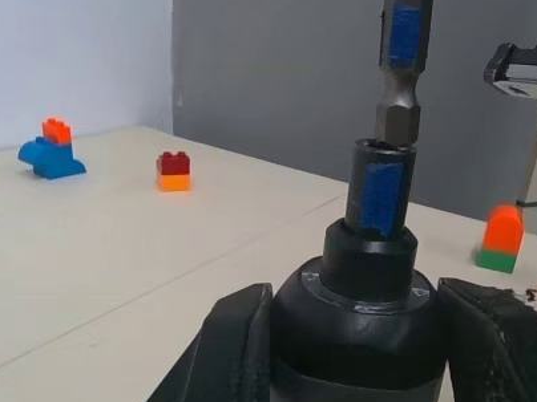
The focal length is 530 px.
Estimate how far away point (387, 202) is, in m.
0.087
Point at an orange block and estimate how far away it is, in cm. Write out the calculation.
Pixel: (503, 236)
Endpoints: (499, 251), (511, 206)
Span in the image = sqrt((511 - 499)**2 + (251 - 206)**2) = 47 px
Real span ~ 4.1 cm
Distance from the camera = focal length * real span / span in the image = 530 * 4.1 / 47 = 46.2 cm
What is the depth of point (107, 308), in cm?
37.1
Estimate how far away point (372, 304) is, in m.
0.090
